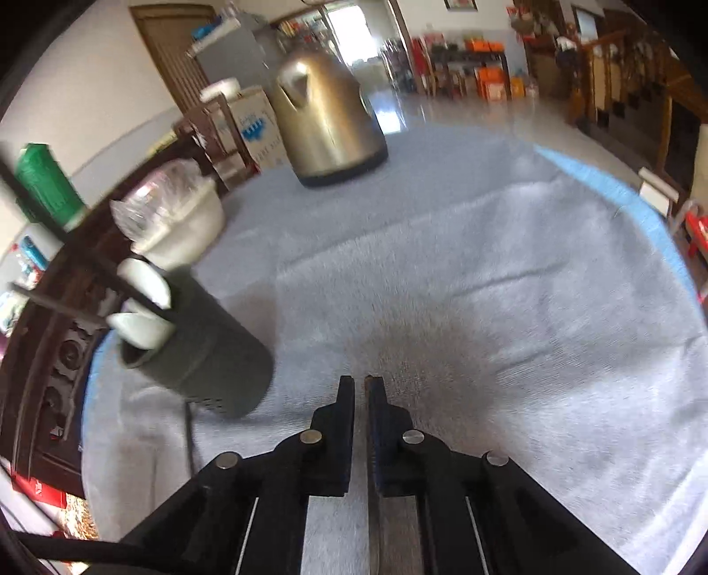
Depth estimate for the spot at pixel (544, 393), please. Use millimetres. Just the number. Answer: 143
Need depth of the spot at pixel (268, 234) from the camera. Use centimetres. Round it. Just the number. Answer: 36
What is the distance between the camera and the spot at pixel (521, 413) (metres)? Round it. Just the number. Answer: 0.14
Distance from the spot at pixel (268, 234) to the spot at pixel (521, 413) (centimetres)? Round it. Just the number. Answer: 36
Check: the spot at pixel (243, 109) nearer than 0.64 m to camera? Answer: No
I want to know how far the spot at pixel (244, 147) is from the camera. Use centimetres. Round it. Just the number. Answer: 121
